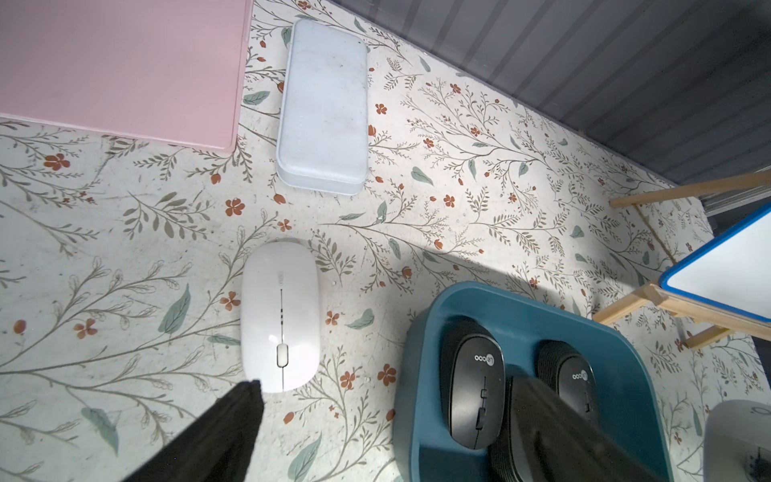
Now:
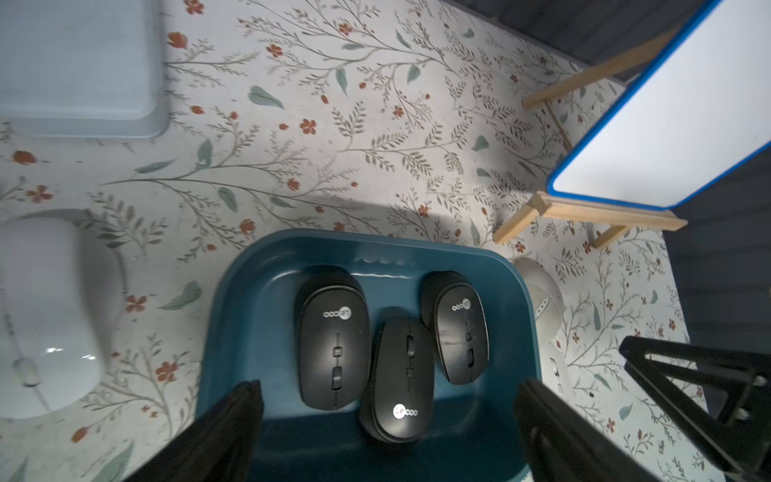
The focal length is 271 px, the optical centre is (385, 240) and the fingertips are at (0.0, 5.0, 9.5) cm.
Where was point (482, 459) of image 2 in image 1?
out of view
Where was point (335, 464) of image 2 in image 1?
out of view
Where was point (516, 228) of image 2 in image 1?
[619, 313]
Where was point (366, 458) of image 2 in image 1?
out of view
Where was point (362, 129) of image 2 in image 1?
[486, 208]
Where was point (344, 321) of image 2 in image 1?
[489, 367]
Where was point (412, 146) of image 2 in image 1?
[523, 226]
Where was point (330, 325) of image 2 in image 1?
[479, 368]
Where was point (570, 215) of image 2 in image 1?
[683, 310]
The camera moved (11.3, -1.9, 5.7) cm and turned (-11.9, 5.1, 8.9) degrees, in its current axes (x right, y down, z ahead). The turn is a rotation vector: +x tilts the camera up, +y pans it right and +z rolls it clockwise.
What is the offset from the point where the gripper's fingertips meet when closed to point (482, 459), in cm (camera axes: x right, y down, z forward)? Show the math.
Same point in image 1: out of view, so can't triangulate
Depth ≈ 20.8 cm
Right of the camera ≈ 7.4 cm
Down from the camera ≈ 15.8 cm
Offset = (right, down, depth) - fingertips = (7.4, 15.8, 20.8) - (0.0, 5.0, 9.5) = (7.4, 10.8, 11.3) cm
Between the fingers? no
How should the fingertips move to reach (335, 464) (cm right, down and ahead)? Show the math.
Same point in image 1: out of view, so can't triangulate
Depth ≈ 19.6 cm
Right of the camera ≈ -3.6 cm
Down from the camera ≈ 15.2 cm
Offset = (right, down, depth) - fingertips = (-3.6, 15.2, 19.6) - (0.0, 5.0, 9.5) = (-3.6, 10.2, 10.1) cm
Between the fingers? no
